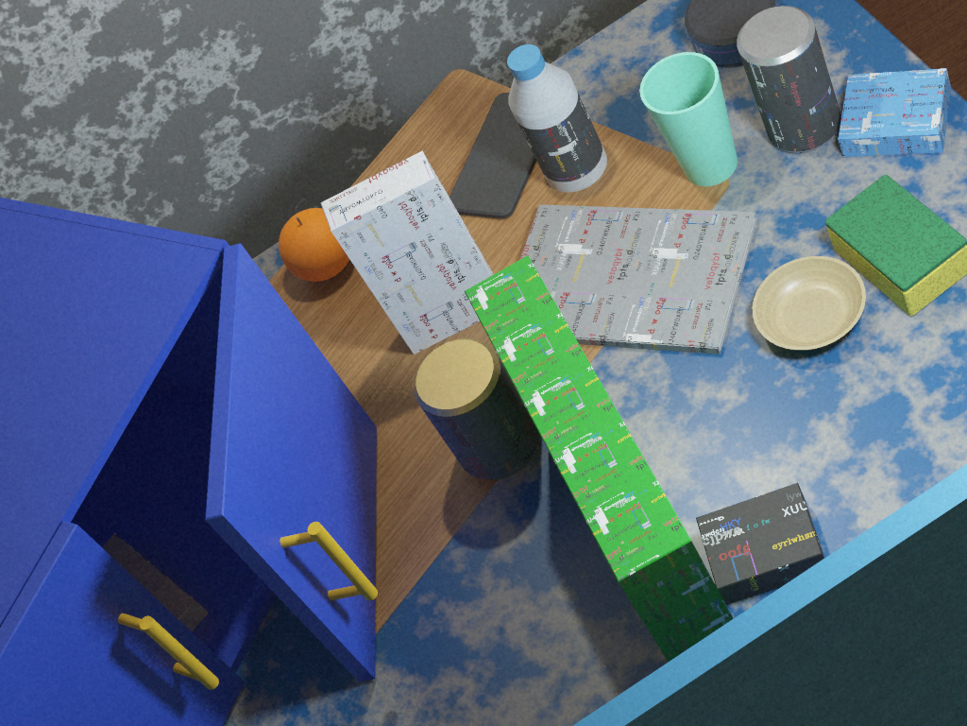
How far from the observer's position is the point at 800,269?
5.037 feet

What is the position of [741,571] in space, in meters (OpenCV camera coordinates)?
(0.193, 0.156, 1.383)

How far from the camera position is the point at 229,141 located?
209.5cm

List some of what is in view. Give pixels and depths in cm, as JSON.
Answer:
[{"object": "can", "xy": [789, 78], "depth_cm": 154.2}, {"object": "bowl", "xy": [808, 302], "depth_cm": 152.6}]

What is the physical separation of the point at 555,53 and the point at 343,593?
100.2cm

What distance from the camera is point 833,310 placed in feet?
4.964

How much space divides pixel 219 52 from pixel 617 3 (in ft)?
1.648

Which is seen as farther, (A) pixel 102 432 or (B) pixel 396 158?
(B) pixel 396 158

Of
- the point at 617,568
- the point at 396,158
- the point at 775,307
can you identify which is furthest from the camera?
the point at 396,158

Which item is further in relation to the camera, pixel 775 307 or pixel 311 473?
pixel 775 307

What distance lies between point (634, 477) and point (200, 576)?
0.487 meters

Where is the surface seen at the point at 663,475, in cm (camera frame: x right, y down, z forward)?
(14.4, 9.1, 148.6)

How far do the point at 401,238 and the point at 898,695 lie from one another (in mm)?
547

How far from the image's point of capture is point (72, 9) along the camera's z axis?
1894 mm

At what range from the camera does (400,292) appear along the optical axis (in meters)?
1.582

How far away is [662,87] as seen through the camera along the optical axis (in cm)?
159.8

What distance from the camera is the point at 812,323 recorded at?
1513mm

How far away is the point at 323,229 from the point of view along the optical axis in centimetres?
168.9
